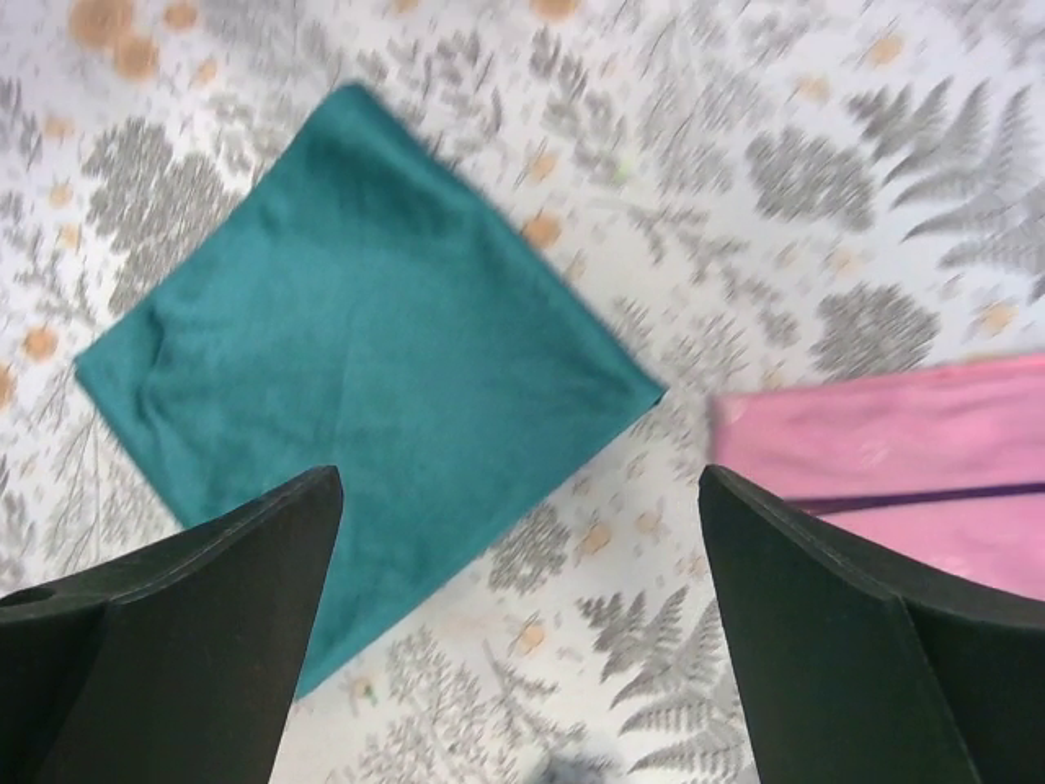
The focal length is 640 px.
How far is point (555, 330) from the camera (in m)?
0.329
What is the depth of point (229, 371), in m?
0.357
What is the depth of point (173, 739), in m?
0.080
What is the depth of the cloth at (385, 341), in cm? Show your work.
Physical size ~ 23.9 cm
Edges: (180, 519), (514, 231)
Apparent size = sqrt((514 - 180)**2 + (519 - 231)**2) = 441 px
Depth = focal length * physical size / apparent size = 640 * 23.9 / 441 = 34.7 cm
